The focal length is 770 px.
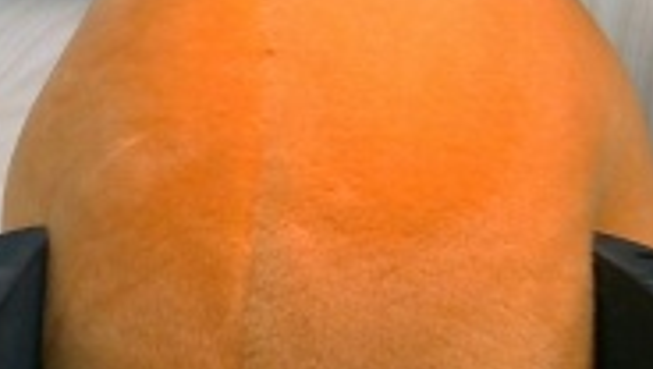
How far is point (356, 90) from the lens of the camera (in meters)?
0.079

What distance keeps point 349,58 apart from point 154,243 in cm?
2.8

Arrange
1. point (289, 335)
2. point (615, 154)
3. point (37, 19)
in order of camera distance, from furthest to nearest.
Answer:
point (37, 19) → point (615, 154) → point (289, 335)

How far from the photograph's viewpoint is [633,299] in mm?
83

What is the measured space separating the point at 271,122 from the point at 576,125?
0.125 feet

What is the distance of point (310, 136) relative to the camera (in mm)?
74

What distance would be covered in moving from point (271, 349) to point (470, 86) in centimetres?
3.6

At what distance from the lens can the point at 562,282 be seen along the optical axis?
3.20 inches

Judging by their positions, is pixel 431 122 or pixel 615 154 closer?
pixel 431 122

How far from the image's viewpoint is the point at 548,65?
0.307 ft

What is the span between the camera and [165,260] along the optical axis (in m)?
0.071

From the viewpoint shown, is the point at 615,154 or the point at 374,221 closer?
the point at 374,221

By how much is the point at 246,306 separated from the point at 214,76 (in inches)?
0.94

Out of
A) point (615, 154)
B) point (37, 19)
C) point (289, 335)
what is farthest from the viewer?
point (37, 19)

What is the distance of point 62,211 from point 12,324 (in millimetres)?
13

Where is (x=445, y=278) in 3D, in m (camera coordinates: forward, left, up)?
(0.072, -0.011, -0.009)

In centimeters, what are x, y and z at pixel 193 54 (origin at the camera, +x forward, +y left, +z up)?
(7.8, 1.4, 1.3)

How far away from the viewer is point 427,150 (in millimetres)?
78

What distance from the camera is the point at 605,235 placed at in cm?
9.6

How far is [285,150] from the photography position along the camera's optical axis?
0.073 m

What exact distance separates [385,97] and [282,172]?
0.047 ft

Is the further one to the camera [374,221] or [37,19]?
[37,19]

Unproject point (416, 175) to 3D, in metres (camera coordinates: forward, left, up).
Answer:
(0.076, -0.008, 0.001)
